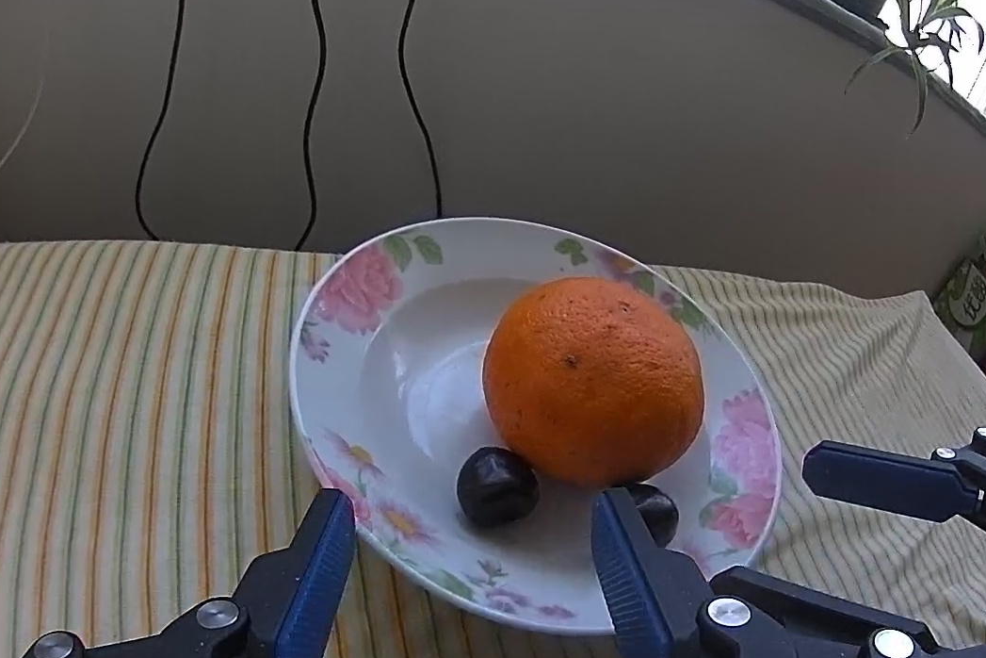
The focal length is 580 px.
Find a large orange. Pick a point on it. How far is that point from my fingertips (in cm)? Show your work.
Where the fingertips would meet: pixel (471, 502), depth ≈ 13.1 cm
Large orange: pixel (590, 374), depth ≈ 16.0 cm
Ahead = object depth − fingertip depth = 16.0 − 13.1 = 2.9 cm
Right of the fingertips ≈ 3.3 cm
Down from the fingertips ≈ -2.8 cm
Distance = √(ahead² + right² + down²) = √(2.9² + 3.3² + (-2.8)²) = 5.2 cm
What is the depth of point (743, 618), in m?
0.073
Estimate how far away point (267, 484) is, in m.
0.176
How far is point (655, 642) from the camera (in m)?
0.073
